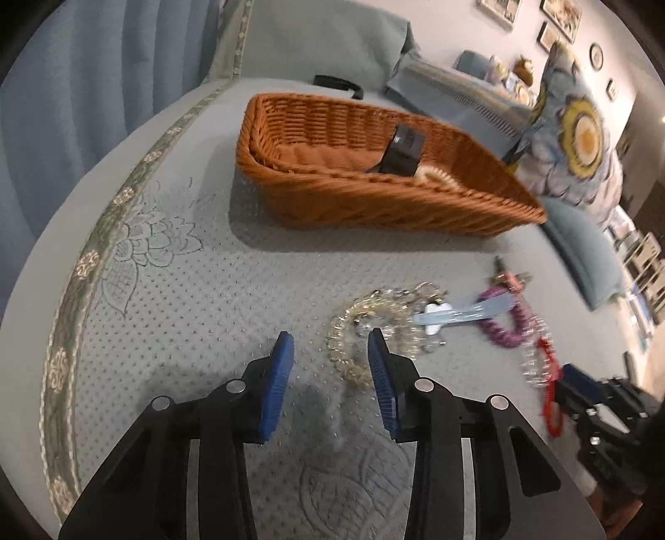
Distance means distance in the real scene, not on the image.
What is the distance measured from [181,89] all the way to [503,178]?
884 mm

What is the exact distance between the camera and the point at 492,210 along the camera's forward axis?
6.14 inches

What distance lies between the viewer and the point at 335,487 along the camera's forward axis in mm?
87

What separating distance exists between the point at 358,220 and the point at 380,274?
0.139 feet

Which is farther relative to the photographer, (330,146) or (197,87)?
(197,87)

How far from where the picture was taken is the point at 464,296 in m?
0.176

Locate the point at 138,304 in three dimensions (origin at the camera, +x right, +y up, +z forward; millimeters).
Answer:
(-117, -18, 121)

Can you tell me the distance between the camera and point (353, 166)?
0.795 ft

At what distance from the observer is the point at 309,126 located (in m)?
0.252

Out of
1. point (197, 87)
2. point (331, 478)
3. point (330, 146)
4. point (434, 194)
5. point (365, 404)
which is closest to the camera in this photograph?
point (331, 478)

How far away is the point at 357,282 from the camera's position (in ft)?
0.536

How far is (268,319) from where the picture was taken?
0.439ft

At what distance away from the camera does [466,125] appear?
1.707ft

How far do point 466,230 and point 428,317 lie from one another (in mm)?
116

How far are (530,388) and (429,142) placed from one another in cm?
30.6

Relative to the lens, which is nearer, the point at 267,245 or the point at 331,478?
the point at 331,478

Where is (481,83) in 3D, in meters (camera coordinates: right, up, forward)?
(0.452, 0.580, 0.508)

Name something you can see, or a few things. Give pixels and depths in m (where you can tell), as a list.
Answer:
- black watch [403,150]: 0.157 m
- wicker basket [374,208]: 0.164 m
- cream coil ring [437,175]
- black strap [337,83]: 0.754 m
- pale beaded bracelet [366,328]
